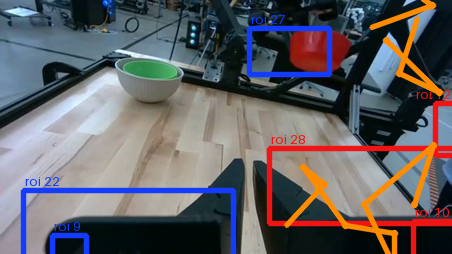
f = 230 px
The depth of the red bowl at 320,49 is 418 millimeters.
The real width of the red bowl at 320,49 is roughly 107 millimeters.
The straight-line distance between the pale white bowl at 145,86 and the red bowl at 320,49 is 353 millimeters.
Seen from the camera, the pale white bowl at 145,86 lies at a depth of 476 millimeters.
